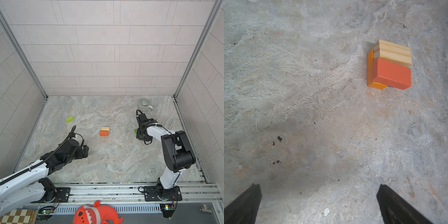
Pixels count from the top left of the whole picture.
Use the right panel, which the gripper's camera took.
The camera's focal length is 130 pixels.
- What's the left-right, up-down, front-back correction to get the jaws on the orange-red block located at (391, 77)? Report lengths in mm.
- right 109 mm / up 57 mm / forward 130 mm
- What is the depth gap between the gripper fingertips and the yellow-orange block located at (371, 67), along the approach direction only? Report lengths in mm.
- 150 mm
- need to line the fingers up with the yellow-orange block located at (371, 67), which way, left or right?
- right
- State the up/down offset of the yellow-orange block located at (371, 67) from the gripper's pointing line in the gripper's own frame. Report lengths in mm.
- up 67 mm
